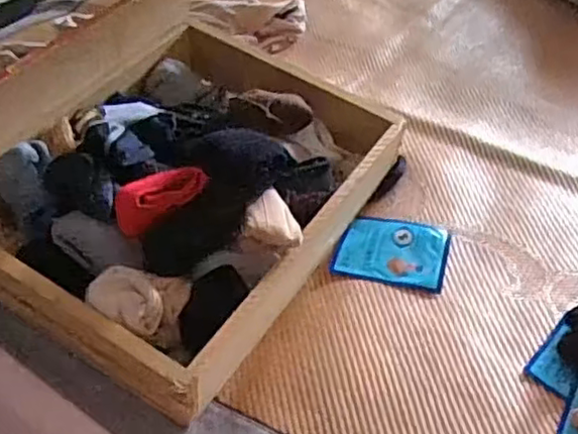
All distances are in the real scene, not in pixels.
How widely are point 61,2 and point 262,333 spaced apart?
797mm

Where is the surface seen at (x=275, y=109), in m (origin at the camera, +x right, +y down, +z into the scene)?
(-0.013, -0.112, 0.696)

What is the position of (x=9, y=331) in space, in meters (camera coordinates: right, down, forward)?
(-0.245, 0.100, 0.596)

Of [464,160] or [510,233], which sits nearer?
[510,233]

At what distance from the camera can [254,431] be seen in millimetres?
529

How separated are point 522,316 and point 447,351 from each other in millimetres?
84

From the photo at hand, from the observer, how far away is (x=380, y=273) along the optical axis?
0.642 m

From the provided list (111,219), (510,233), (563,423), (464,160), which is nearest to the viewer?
(563,423)

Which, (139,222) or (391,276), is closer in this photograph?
(139,222)

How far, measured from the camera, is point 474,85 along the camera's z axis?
898mm

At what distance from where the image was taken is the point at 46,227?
595 millimetres

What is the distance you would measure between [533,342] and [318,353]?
7.51 inches

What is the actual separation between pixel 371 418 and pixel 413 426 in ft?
0.110

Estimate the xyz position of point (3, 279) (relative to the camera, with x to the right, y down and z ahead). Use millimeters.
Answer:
(-241, 52, 574)

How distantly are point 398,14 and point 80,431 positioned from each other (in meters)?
0.787

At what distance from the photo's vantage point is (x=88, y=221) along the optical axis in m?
0.596

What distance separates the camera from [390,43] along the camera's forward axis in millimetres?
974

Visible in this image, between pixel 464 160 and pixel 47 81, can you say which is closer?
pixel 47 81

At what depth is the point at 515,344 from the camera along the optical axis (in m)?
0.579

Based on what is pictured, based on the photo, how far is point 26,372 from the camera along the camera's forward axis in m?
0.601

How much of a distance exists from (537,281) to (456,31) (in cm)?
50.6

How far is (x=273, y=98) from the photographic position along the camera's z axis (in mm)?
700

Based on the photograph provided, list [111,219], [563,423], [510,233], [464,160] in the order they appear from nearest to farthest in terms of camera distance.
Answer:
[563,423]
[111,219]
[510,233]
[464,160]
